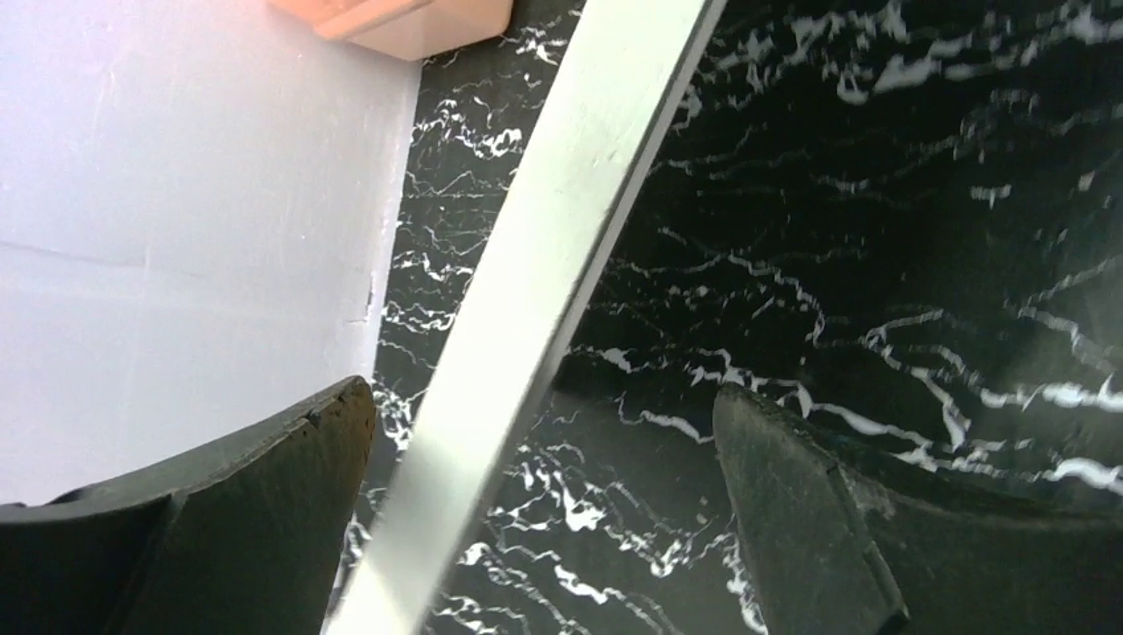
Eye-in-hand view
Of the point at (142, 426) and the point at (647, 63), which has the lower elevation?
the point at (142, 426)
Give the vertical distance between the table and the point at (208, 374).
~0.167 metres
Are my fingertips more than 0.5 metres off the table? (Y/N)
N
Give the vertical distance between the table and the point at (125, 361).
~0.240 metres
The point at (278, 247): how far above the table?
~0.117 metres
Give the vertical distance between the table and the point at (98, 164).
~0.280 metres
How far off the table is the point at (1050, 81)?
~0.000 metres
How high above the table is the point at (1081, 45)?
~0.000 metres
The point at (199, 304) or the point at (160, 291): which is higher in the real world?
the point at (160, 291)
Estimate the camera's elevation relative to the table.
~0.347 metres
